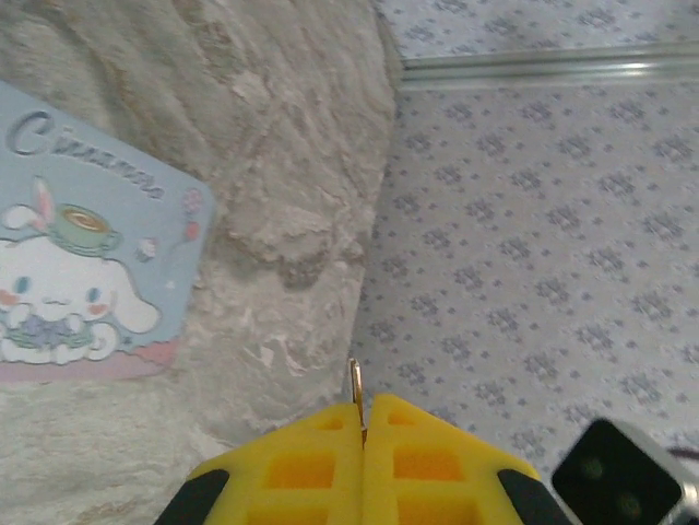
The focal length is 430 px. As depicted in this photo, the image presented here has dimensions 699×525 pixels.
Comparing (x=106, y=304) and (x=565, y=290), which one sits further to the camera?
(x=565, y=290)

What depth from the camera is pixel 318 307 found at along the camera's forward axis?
0.599 m

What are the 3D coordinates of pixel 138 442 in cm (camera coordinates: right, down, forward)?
(-18.2, 15.0, 35.7)

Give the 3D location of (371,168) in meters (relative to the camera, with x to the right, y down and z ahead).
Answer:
(0.028, -0.152, 0.694)

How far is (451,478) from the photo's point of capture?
69 mm

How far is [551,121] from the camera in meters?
0.700

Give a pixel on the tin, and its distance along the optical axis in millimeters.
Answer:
(76, 273), 217 millimeters

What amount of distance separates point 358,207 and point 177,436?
1.341 feet

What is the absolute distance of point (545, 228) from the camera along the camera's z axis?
678 mm

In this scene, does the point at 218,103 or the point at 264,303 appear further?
the point at 264,303

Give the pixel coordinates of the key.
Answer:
(356, 385)

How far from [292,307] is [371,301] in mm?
259

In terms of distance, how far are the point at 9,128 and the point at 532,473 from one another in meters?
0.229

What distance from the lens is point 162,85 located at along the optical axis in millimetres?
329

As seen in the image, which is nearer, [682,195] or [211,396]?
[211,396]

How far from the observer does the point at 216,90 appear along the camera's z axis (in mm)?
379

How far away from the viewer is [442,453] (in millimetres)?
69

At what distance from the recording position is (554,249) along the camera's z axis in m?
0.667
